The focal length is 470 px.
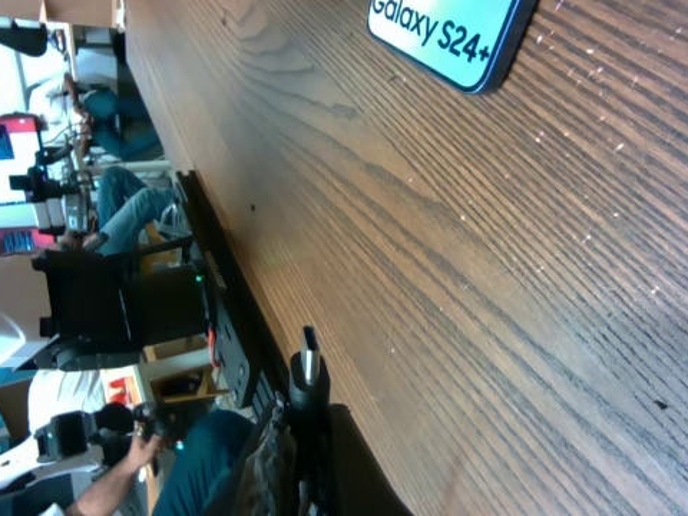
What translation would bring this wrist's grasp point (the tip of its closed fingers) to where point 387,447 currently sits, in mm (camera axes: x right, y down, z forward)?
(28, 66, 152)

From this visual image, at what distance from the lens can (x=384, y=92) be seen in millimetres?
207

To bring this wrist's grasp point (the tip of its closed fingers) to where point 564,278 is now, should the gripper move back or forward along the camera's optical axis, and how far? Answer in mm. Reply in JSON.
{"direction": "forward", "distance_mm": 53}

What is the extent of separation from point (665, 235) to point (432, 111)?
0.311 ft

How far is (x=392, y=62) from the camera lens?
0.20 meters

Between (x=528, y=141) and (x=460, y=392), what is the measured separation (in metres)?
0.10

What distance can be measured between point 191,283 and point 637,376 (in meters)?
0.33

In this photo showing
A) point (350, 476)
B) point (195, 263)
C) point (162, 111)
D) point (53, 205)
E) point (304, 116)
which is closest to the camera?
point (350, 476)

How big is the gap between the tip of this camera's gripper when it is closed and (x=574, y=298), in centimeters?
9.3

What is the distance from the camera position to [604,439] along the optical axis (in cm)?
14.3

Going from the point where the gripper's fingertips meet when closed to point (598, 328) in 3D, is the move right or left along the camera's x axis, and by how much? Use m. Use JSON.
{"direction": "right", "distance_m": 0.080}

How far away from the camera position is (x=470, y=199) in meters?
0.17

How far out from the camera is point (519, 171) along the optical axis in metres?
0.15

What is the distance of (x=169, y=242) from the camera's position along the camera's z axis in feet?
1.34

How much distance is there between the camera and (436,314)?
200mm

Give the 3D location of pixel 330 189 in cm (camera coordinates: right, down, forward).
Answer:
(-0.8, -3.8, 26.0)

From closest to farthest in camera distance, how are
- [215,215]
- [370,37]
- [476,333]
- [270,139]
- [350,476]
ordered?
1. [350,476]
2. [476,333]
3. [370,37]
4. [270,139]
5. [215,215]

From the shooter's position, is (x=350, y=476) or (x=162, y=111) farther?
(x=162, y=111)

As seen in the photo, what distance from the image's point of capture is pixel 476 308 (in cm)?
18.0

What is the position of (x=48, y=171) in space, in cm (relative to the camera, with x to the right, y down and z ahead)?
(-147.7, -43.4, 222.9)

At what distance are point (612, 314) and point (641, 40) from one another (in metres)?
0.07

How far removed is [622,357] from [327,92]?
0.606ft

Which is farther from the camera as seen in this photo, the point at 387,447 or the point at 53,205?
the point at 53,205

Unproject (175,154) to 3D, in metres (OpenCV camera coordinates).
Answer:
(-0.208, -0.129, 0.563)

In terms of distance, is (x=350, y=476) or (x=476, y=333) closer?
(x=350, y=476)

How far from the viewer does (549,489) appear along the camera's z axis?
0.536ft

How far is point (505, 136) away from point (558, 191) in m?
0.03
